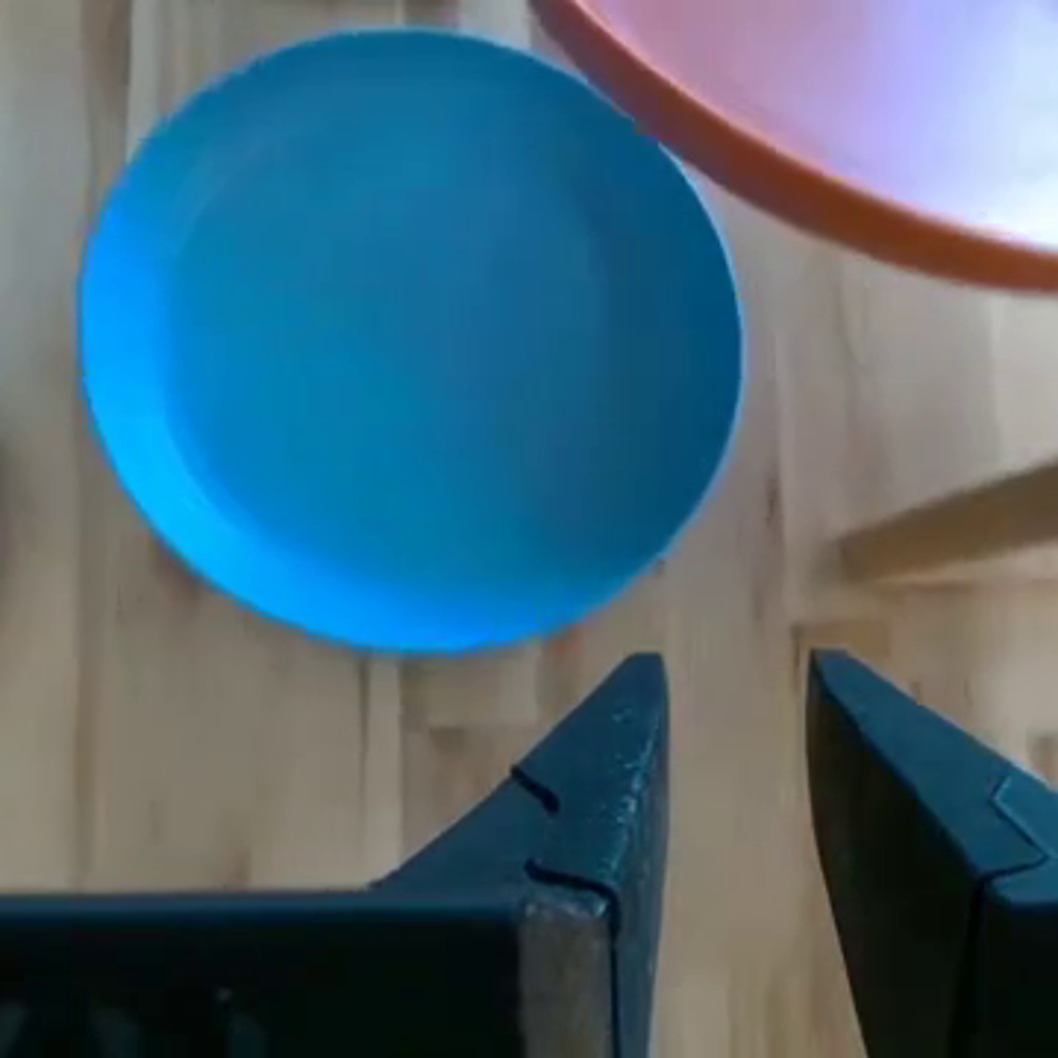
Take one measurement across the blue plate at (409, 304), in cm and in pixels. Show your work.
True size ≈ 19.7 cm
Edge pixels: (151, 136), (665, 547)
Apparent size = sqrt((665 - 151)^2 + (547 - 136)^2) = 658 px
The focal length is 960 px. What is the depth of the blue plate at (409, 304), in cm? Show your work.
Distance from the camera = focal length * true size / apparent size = 960 * 19.7 / 658 = 28.7 cm
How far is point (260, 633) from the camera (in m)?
0.30
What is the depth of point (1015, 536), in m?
0.24
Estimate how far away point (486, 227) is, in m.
0.32
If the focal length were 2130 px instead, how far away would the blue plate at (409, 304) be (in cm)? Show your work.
Distance from the camera = focal length * true size / apparent size = 2130 * 19.7 / 658 = 63.8 cm
